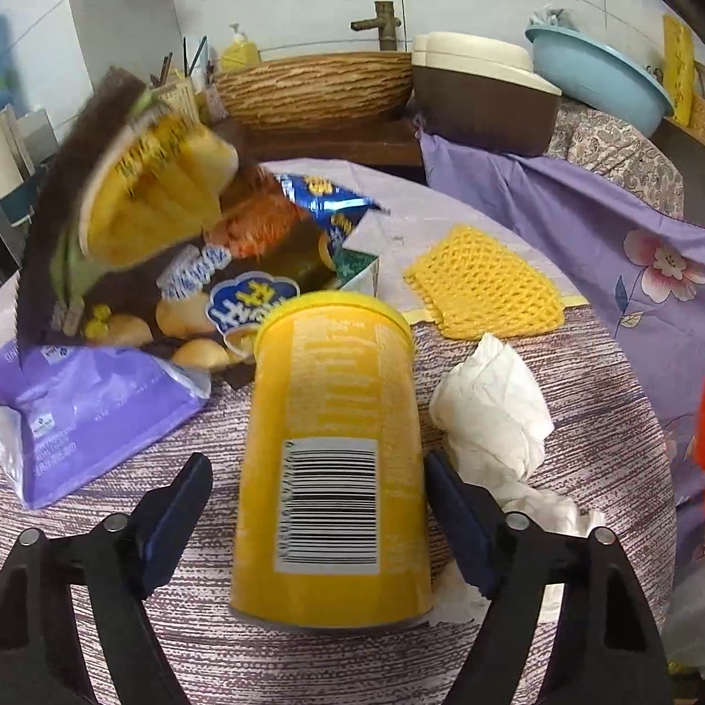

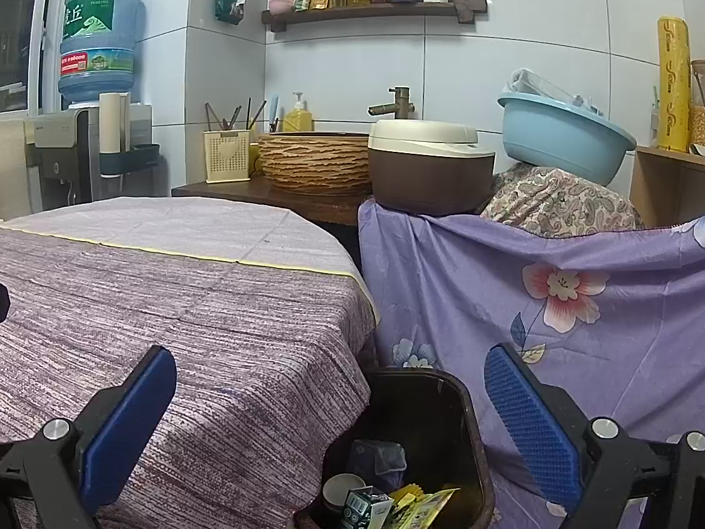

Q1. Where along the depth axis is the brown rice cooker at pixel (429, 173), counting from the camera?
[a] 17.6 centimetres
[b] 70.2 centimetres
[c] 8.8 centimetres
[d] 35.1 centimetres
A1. [b] 70.2 centimetres

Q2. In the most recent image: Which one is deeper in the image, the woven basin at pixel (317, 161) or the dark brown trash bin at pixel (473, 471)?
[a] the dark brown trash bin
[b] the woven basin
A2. [b] the woven basin

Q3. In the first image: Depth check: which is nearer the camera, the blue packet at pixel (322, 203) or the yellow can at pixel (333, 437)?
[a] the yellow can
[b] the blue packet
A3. [a] the yellow can

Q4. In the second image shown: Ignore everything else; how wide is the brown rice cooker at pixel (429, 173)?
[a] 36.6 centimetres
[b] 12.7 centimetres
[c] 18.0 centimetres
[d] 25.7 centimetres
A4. [c] 18.0 centimetres

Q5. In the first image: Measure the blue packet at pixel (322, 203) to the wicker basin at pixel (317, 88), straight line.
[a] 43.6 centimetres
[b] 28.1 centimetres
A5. [a] 43.6 centimetres

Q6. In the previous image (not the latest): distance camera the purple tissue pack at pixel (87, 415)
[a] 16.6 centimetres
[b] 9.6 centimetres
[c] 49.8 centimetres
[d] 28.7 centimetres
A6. [a] 16.6 centimetres

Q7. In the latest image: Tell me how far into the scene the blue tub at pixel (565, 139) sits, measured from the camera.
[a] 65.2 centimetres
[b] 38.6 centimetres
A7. [a] 65.2 centimetres

